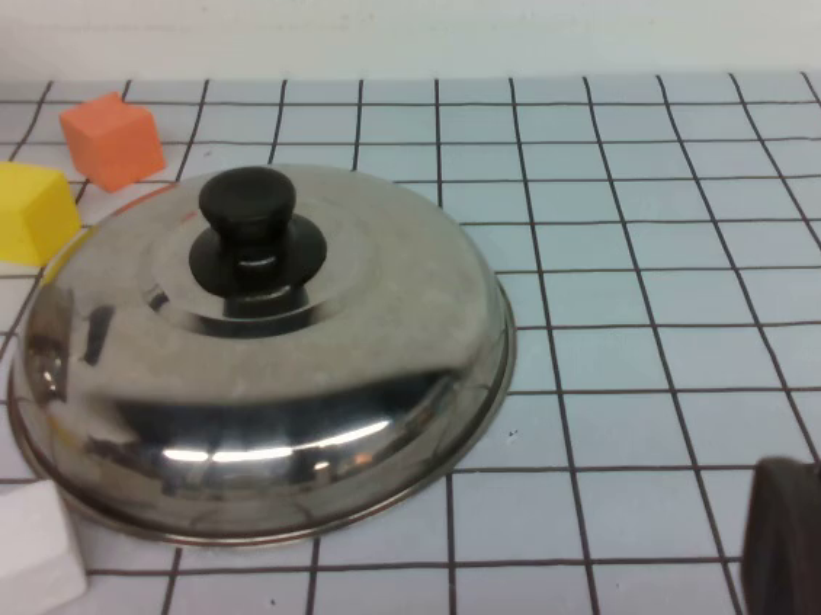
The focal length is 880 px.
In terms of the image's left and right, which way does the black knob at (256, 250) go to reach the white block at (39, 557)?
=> Left.
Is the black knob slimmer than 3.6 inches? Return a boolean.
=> True
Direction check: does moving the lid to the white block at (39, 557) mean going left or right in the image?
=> Left.
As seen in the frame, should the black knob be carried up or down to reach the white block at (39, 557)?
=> Down.
